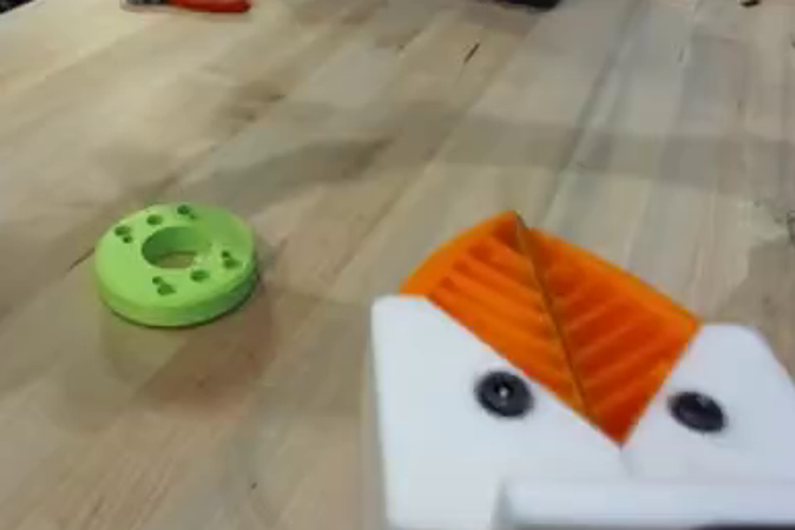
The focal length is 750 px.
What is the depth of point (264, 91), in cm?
60.9
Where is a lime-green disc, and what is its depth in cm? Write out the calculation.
Position in the image: (174, 254)
Endpoints: (95, 266), (254, 266)
Apparent size = 254 - 95 = 159 px
Physical size ≈ 8.4 cm
Depth = focal length · physical size / apparent size = 750 · 8.4 / 159 = 39.6 cm
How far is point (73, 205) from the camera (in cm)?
47.4
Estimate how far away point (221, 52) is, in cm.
66.8
